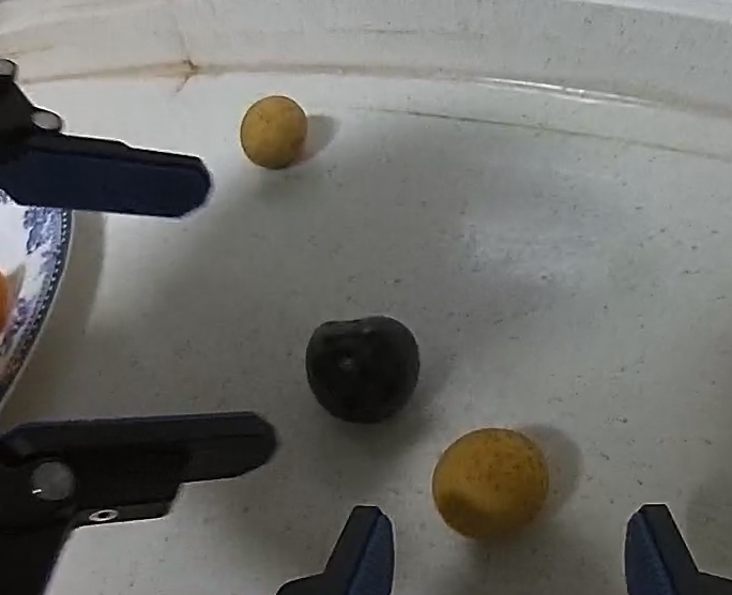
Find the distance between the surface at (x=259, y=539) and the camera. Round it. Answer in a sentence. Its depth is about 16 cm.
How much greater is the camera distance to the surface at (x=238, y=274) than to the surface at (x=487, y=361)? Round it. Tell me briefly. Just about 5 cm.
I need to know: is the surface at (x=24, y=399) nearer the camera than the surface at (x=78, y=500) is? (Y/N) N.
